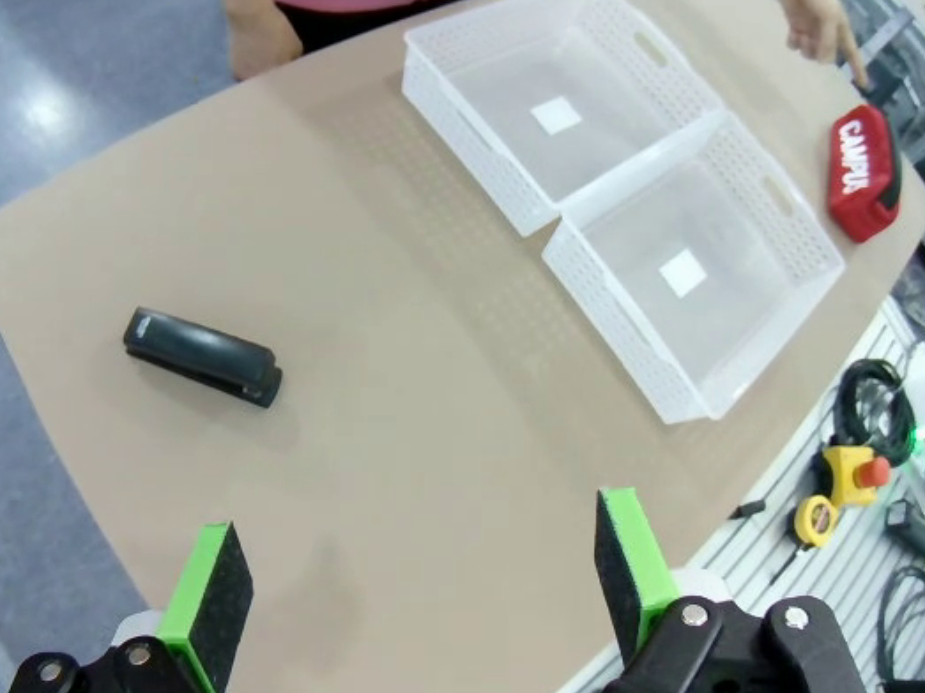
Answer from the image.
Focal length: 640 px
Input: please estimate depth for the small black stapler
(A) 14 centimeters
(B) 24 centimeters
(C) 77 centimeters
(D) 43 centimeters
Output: D
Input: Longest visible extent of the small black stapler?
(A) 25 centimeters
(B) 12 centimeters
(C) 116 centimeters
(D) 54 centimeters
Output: B
